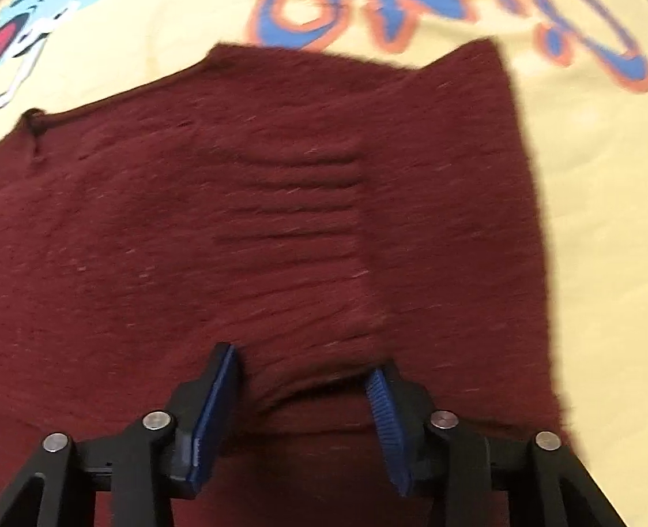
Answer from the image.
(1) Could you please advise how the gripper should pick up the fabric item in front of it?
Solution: Please pinch a raised fold of the fabric gently between both fingers and lift slowly, so the knit isn't snagged or stretched.
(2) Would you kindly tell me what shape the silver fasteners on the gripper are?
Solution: The silver fasteners on the gripper are round.
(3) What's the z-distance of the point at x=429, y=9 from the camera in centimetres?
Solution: 20.1 centimeters
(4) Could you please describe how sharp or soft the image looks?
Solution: The image looks slightly soft, though the folds in the fabric are still easy to see.
